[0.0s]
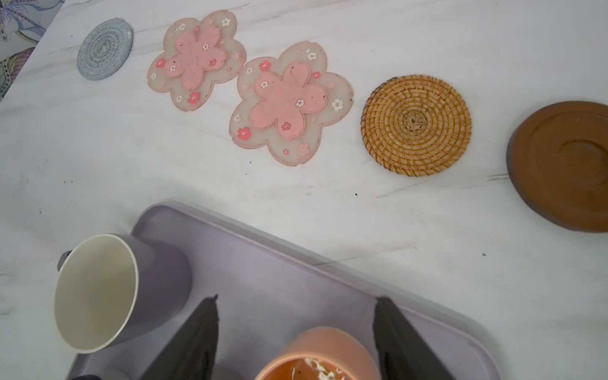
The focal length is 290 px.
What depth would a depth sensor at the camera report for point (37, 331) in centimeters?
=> 35.4
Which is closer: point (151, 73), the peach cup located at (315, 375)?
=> peach cup located at (315, 375)
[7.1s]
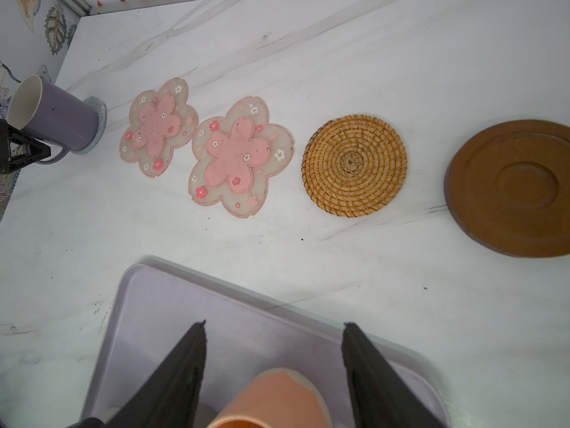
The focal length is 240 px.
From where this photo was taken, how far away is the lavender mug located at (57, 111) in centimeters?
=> 34.6
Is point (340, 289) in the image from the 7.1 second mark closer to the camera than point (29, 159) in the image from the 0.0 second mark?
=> Yes.
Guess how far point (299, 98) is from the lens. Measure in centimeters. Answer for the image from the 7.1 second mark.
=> 29.8
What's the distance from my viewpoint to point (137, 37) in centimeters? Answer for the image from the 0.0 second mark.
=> 42.8
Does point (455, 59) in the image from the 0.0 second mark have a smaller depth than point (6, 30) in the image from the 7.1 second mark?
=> Yes.
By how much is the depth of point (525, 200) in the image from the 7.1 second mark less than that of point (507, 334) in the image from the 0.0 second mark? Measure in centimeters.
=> 4.5
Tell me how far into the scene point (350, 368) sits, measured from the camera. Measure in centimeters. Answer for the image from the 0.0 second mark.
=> 19.0
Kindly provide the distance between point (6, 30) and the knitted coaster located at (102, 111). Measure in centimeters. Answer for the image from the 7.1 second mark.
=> 28.3
